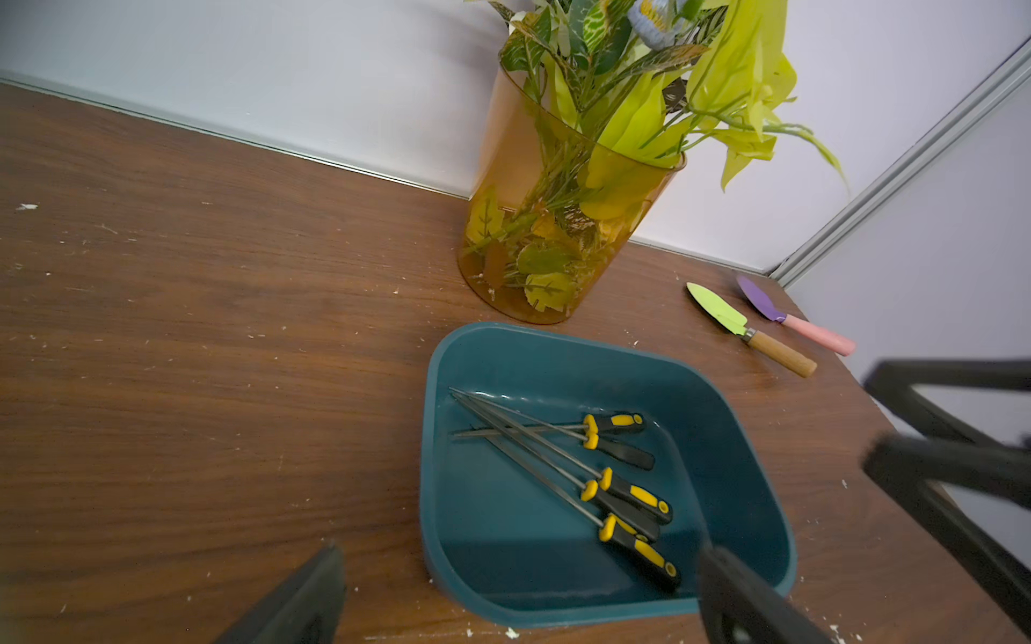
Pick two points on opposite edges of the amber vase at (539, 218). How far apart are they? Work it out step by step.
Real size ≈ 16.2 cm
Opposite edges: (495, 308), (582, 134)
Size in pixels = √((582 − 495)² + (308 − 134)²) = 195 px
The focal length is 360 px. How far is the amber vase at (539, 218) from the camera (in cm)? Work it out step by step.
Distance from the camera = focal length × real size ÷ size in pixels = 360 × 16.2 ÷ 195 = 29.9 cm
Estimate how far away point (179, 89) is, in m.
0.345
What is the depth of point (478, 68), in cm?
38.1
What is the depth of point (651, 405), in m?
0.334
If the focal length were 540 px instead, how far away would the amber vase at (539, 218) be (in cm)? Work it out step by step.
Distance from the camera = focal length × real size ÷ size in pixels = 540 × 16.2 ÷ 195 = 44.9 cm
